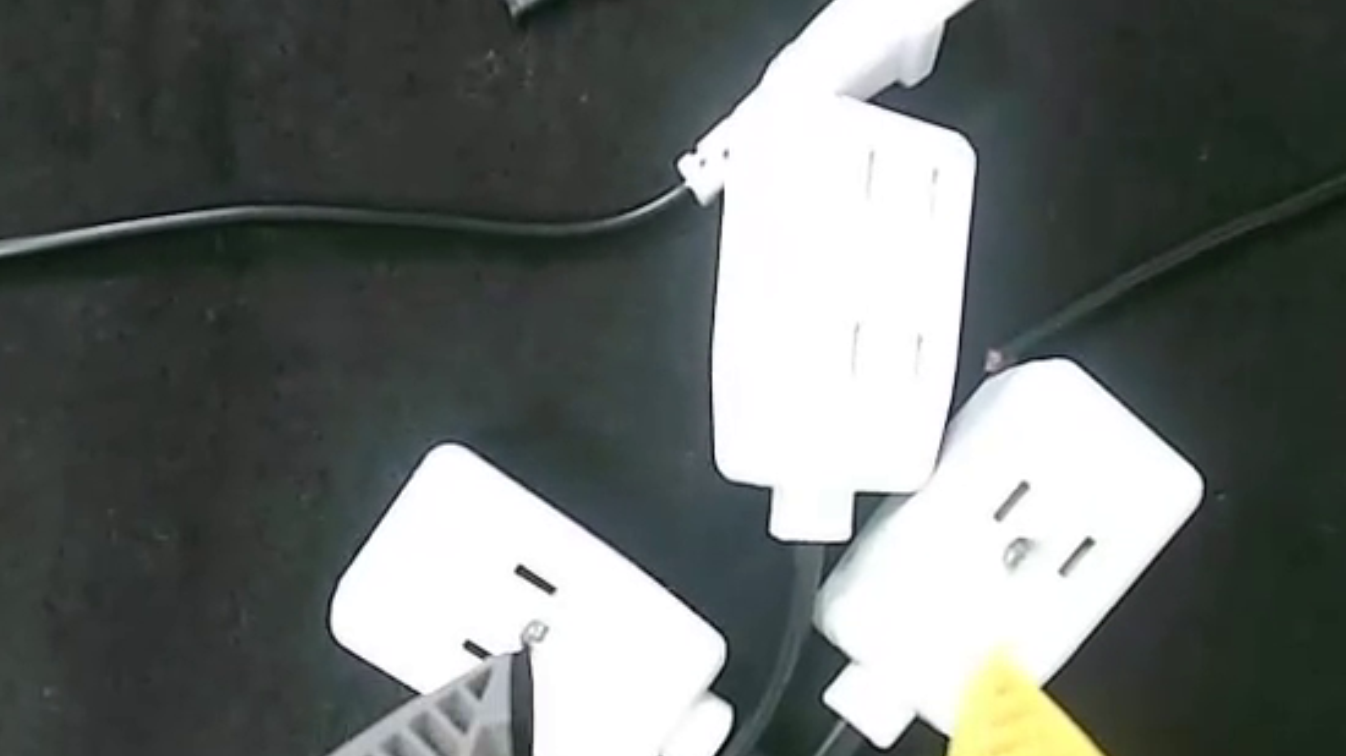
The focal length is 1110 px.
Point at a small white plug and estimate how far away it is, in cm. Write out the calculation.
Pixel: (847, 192)
Edges: (815, 540), (858, 104)
Size in the image = √((858 - 815)² + (540 - 104)²) = 438 px
Real size ≈ 5.6 cm
Depth = focal length · real size / size in the image = 1110 · 5.6 / 438 = 14.2 cm
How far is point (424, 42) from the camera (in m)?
0.160
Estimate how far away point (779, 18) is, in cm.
16.2
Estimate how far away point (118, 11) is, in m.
0.158
